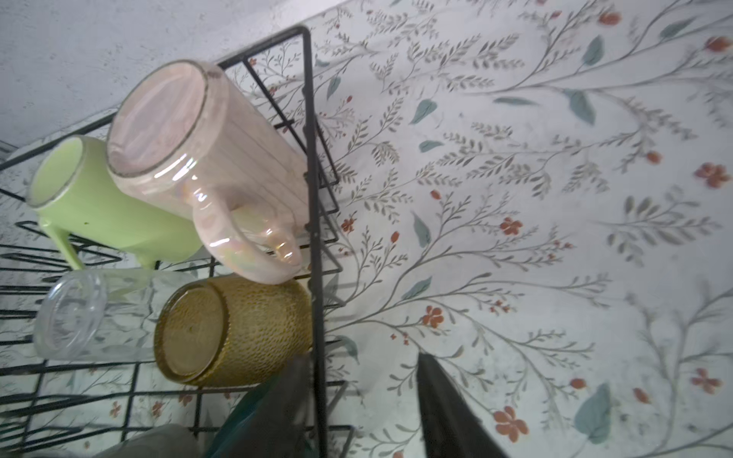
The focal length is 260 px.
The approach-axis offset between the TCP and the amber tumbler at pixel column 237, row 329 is 1.5 in.
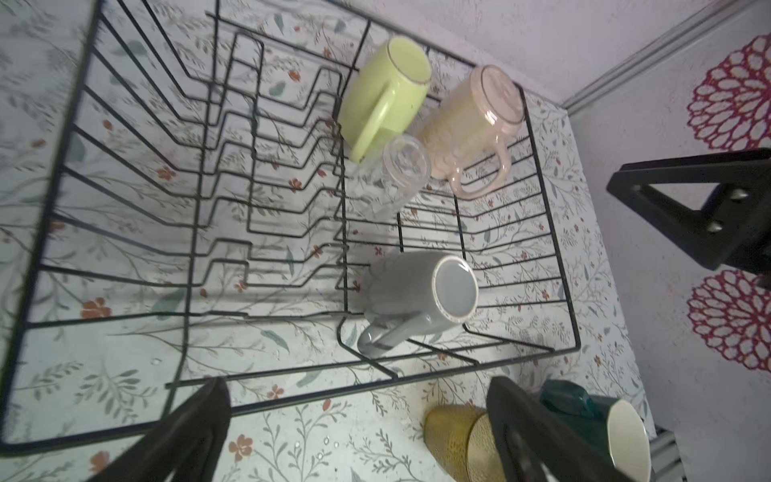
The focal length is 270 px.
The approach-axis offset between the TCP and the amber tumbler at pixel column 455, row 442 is 3.4 in.
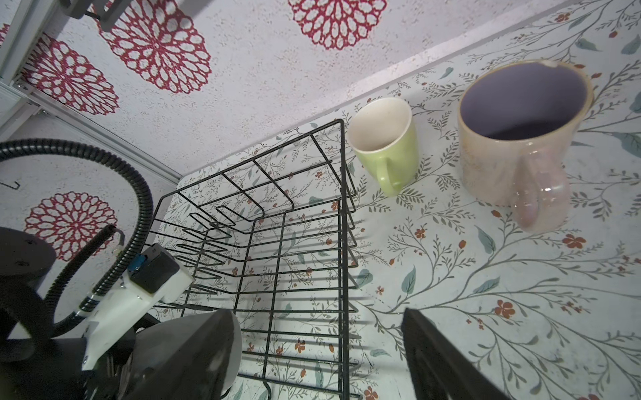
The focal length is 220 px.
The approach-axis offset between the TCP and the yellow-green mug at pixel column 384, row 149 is 7.6 in.
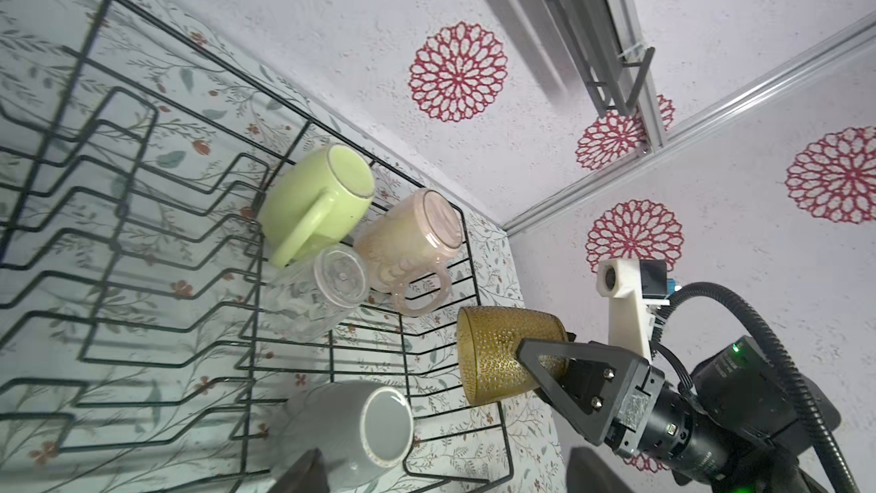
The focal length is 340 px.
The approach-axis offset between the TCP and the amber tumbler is 4.9 in.
